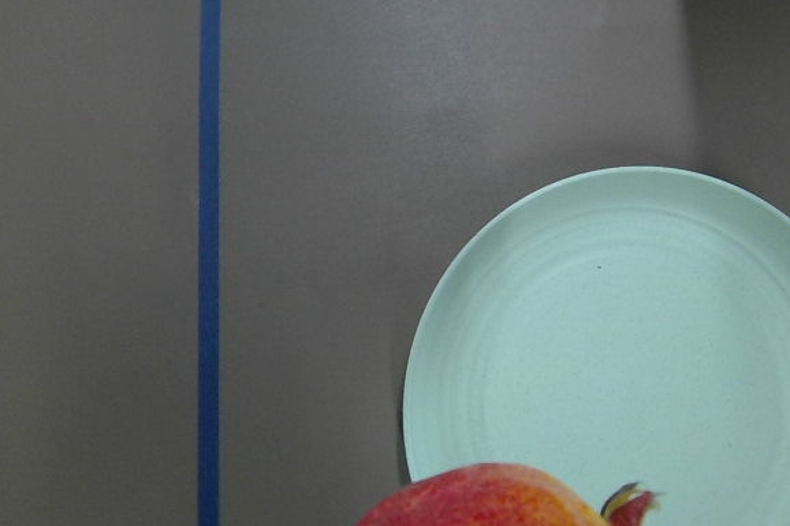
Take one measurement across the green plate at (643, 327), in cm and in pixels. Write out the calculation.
Real span: about 15.8 cm
Opposite edges: (623, 483), (728, 185)
Span in the image = sqrt((728 - 623)^2 + (483 - 185)^2) = 316 px
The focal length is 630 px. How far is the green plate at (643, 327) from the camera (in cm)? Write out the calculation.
Distance = focal length * real span / span in the image = 630 * 15.8 / 316 = 31.5 cm
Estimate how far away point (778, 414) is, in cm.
32.0
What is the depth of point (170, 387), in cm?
31.0
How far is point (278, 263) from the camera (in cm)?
32.1
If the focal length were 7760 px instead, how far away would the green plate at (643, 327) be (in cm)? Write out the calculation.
Distance = focal length * real span / span in the image = 7760 * 15.8 / 316 = 388.0 cm
